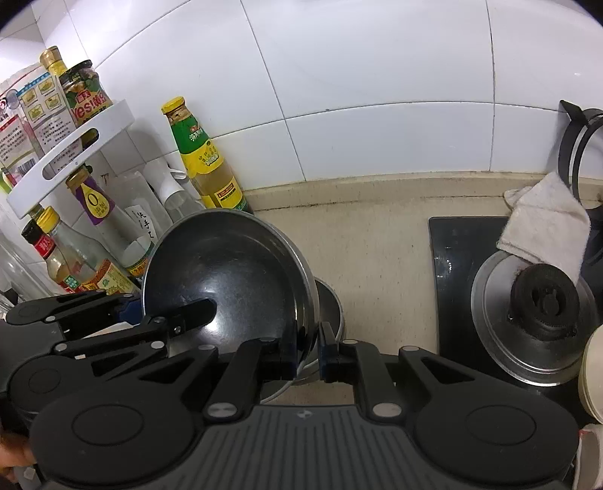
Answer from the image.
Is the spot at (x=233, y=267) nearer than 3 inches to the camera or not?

no

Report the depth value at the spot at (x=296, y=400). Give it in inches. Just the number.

11.3

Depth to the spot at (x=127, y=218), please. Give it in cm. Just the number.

33.0

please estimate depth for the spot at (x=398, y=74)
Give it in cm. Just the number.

31.3

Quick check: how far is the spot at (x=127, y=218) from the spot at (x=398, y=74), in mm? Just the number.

429

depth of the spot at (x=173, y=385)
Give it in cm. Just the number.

6.1

